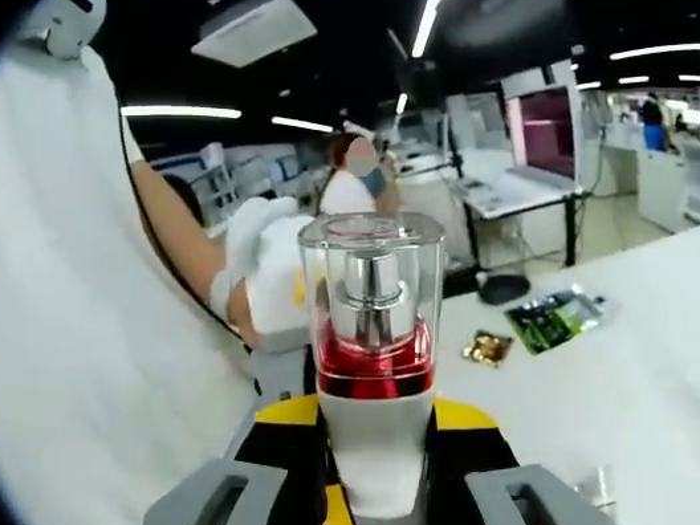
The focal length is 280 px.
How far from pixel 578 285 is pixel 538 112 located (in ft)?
1.45

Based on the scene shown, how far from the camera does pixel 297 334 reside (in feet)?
0.47

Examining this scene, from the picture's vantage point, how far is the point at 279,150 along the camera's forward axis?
3.96m

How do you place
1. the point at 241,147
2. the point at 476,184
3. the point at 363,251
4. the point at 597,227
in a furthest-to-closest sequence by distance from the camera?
the point at 241,147 → the point at 597,227 → the point at 476,184 → the point at 363,251

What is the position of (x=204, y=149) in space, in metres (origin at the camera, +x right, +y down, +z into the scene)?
(-2.199, -1.683, 3.555)

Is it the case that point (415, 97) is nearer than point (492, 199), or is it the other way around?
point (492, 199)

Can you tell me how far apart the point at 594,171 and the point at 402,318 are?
364.0 cm

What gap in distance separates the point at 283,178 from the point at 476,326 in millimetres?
4074

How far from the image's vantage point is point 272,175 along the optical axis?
401.8 centimetres

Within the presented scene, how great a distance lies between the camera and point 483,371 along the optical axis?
31.9 cm

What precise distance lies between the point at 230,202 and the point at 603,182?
16.657ft

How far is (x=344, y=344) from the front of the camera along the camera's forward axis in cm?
7.1

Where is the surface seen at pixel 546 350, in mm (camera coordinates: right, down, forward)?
(263, 119, 298)

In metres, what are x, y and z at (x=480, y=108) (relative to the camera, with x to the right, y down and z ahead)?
(1.829, -2.281, 3.322)

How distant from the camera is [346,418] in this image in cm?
7.6

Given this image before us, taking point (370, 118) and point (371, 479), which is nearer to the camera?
point (371, 479)

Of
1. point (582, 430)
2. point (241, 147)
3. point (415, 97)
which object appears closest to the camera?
point (582, 430)

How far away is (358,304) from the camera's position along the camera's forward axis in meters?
0.07

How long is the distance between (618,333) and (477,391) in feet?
0.77

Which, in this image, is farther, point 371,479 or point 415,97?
point 415,97

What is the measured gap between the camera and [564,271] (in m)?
0.43

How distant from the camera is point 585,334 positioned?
0.28 metres

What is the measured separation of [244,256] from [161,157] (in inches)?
178.62
